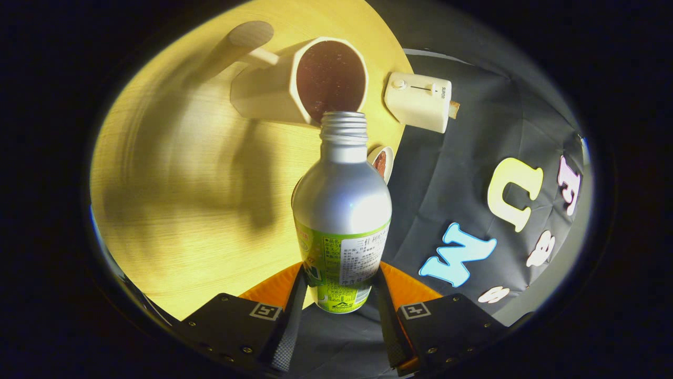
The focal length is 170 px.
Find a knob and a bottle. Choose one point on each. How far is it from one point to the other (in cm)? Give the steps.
Knob: pixel (399, 84), depth: about 32.1 cm
Bottle: pixel (342, 210), depth: about 8.1 cm
Gap across the image: about 35.6 cm
Depth gap = 32.1 - 8.1 = 24.0 cm
Total distance = sqrt(gap across the image^2 + depth gap^2) = sqrt(35.6^2 + 24.0^2) = 42.9 cm
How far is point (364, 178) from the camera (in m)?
0.087
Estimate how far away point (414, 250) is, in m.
0.690
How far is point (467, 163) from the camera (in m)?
0.561
